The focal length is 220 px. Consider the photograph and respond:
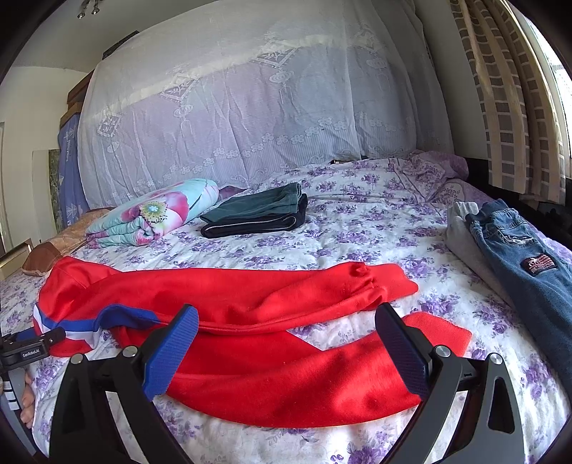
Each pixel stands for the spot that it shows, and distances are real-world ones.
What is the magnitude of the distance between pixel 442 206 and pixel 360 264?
455mm

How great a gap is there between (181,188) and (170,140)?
31.8 cm

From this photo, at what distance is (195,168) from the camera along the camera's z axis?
2.803 feet

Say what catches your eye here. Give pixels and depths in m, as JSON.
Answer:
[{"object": "grey garment", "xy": [465, 239], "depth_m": 0.261}]

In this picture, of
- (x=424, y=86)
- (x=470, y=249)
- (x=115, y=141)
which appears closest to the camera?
(x=470, y=249)

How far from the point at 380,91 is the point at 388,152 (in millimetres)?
251

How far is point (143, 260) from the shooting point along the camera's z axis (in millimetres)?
418

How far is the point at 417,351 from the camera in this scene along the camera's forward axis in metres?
0.066

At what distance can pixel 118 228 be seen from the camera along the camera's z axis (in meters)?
0.542

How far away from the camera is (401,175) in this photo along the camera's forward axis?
67.3 cm

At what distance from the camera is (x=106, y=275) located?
0.834 ft

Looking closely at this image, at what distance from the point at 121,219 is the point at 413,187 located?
3.092 feet

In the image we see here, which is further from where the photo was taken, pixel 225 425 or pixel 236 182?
pixel 236 182

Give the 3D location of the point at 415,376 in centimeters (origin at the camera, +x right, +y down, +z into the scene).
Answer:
(4.8, 5.0, 6.1)

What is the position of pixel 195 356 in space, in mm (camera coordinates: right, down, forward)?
(-84, 104, 170)

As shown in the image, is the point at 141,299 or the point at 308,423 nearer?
the point at 308,423

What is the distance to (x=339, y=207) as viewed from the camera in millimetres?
601

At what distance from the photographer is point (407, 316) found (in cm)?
18.0
